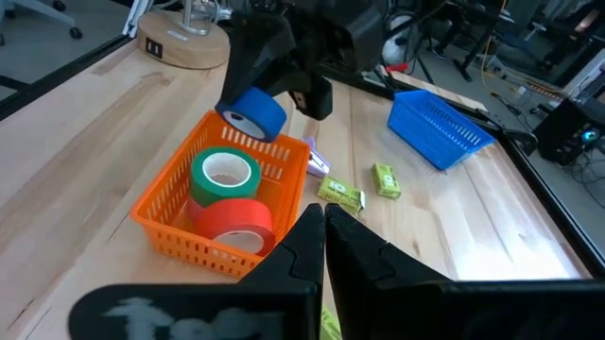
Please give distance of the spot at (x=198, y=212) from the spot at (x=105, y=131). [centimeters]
15 cm
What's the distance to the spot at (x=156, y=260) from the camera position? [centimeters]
24 cm
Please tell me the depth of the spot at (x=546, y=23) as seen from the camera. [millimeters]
3943 mm
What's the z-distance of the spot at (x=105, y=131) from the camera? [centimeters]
32 cm
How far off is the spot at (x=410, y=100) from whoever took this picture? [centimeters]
53 cm
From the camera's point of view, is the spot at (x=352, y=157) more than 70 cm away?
nope
